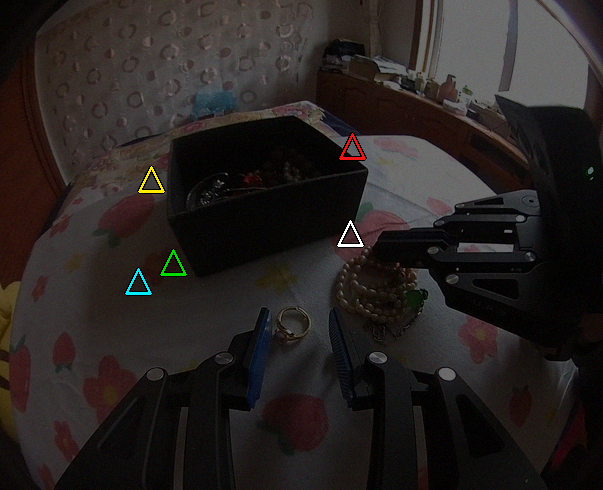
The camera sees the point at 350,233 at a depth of 0.18 m.
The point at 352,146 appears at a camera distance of 0.29 m.
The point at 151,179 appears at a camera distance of 0.23 m.
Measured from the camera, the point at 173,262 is 0.16 m away.
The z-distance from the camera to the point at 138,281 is 0.14 m.
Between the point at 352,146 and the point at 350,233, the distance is 0.18 m.
